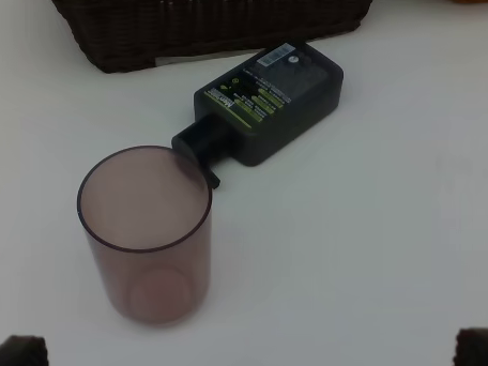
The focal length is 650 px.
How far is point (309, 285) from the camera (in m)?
0.412
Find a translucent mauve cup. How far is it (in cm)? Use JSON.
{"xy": [146, 235], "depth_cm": 39.2}
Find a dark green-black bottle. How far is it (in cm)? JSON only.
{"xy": [263, 102], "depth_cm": 45.7}
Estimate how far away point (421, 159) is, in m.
0.480
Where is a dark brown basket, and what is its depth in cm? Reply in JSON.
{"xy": [206, 10], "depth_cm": 49.6}
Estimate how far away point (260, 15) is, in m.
0.517
